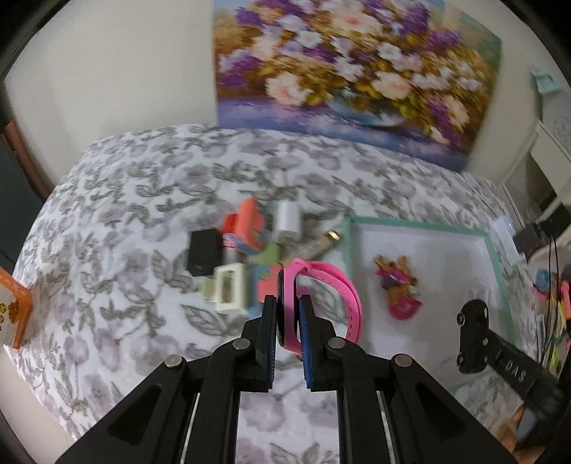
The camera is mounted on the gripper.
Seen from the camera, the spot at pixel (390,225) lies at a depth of 11.1 inches.
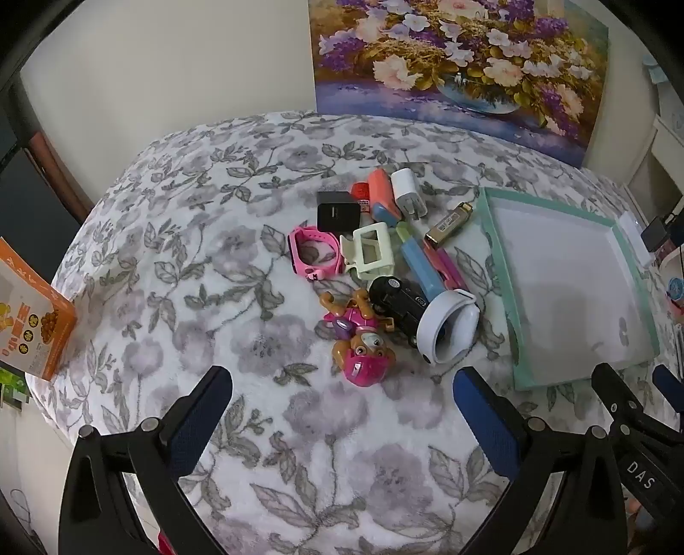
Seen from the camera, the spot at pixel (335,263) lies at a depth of 9.7 inches.
